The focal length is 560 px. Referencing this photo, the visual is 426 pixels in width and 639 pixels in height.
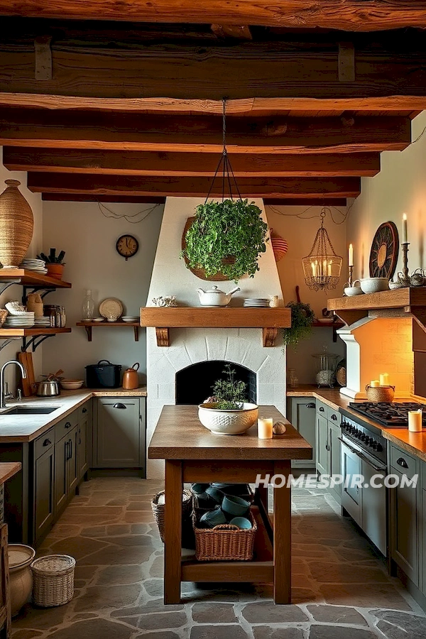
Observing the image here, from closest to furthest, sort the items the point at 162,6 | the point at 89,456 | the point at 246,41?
1. the point at 162,6
2. the point at 246,41
3. the point at 89,456

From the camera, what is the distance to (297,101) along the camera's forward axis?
3096mm

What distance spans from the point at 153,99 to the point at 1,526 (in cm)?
227

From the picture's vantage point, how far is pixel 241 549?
3121 millimetres

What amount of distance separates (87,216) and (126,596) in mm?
4100

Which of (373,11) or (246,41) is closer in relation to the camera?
(373,11)

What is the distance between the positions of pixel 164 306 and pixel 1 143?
2.01 meters

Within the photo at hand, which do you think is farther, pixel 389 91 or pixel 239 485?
pixel 239 485

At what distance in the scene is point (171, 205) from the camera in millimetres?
5656

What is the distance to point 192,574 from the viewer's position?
10.0 ft

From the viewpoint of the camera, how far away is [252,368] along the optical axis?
566cm

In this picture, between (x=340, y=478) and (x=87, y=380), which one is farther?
(x=87, y=380)

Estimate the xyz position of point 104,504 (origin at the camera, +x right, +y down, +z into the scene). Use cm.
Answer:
(-92, 158, 477)

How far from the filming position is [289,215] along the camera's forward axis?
6242mm

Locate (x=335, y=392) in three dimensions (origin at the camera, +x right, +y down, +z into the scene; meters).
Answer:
(1.19, 0.71, 5.45)

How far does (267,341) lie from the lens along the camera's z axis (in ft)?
18.3

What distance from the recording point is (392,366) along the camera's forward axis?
4.72 metres

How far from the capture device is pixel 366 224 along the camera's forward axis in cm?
546

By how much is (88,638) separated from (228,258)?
206 cm

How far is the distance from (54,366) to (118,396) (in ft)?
3.33

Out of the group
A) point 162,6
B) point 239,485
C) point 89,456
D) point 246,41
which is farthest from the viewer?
point 89,456

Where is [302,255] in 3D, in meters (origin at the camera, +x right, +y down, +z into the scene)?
(1.00, -0.71, 6.23)

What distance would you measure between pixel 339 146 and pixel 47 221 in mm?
3319
